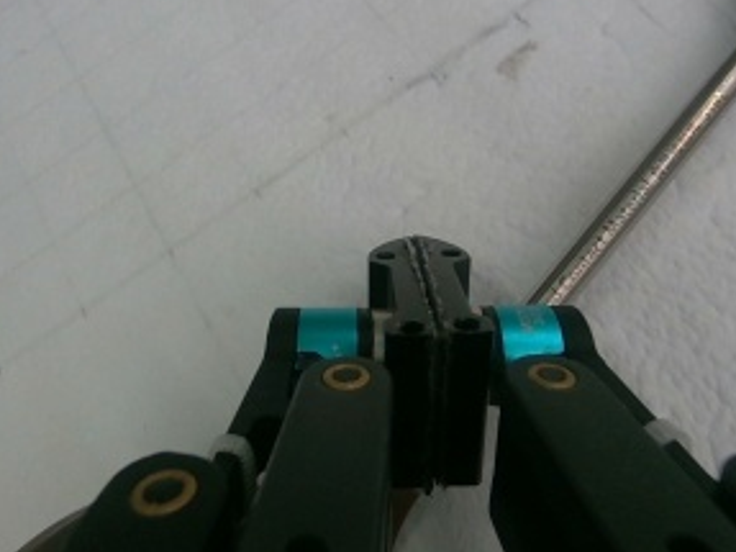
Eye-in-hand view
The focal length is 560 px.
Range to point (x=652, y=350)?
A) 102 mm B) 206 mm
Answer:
A)
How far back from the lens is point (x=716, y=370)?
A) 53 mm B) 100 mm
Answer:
B)
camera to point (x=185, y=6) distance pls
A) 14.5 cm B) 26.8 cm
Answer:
A)
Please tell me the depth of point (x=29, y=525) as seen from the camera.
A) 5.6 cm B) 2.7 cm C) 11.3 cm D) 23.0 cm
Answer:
C)
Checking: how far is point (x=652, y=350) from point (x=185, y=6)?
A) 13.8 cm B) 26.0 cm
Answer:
A)
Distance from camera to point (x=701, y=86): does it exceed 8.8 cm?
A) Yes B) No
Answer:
A)
